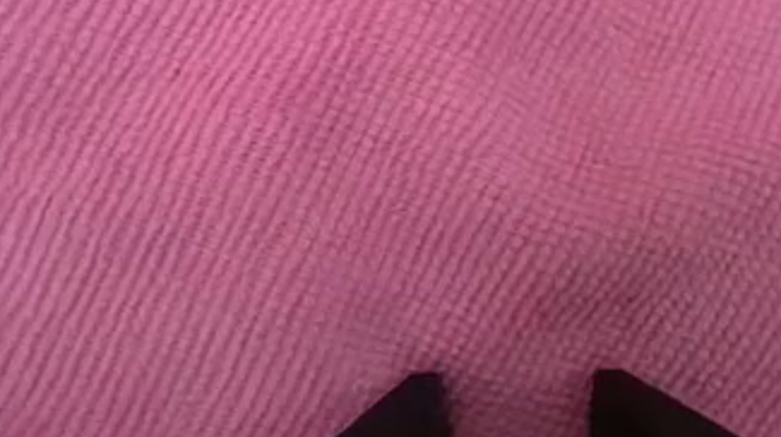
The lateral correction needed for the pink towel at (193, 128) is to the left.
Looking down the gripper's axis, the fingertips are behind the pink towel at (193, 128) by 0.006m.
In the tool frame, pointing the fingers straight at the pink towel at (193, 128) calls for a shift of 0.042m left and 0.038m up.
